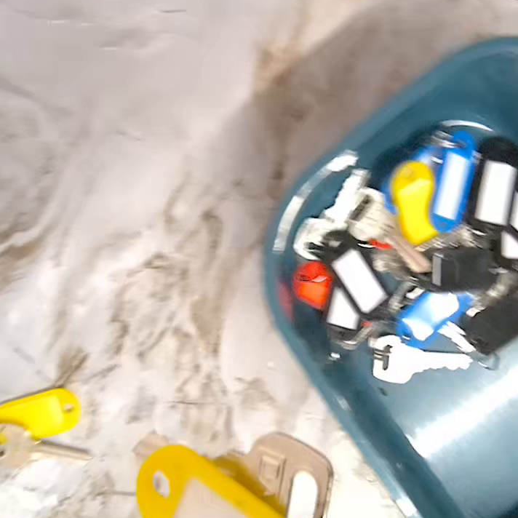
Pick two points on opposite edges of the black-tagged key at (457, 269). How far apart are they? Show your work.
Physical size: about 3.9 cm
Opposite edges: (431, 269), (500, 269)
Apparent size = 500 - 431 = 69 px
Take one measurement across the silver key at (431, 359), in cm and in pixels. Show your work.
Physical size: about 5.5 cm
Opposite edges: (374, 359), (471, 359)
Apparent size = 471 - 374 = 97 px
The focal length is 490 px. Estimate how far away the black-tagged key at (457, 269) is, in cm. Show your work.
Distance from the camera = focal length * physical size / apparent size = 490 * 3.9 / 69 = 27.7 cm
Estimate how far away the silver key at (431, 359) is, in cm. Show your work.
Distance from the camera = focal length * physical size / apparent size = 490 * 5.5 / 97 = 27.8 cm
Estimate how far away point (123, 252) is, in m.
0.262
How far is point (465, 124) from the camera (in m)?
0.260
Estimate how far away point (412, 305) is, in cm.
26.3
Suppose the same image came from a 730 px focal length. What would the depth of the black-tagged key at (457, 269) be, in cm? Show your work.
Distance from the camera = focal length * physical size / apparent size = 730 * 3.9 / 69 = 41.3 cm
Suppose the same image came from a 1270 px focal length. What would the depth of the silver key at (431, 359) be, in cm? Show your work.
Distance from the camera = focal length * physical size / apparent size = 1270 * 5.5 / 97 = 72.0 cm
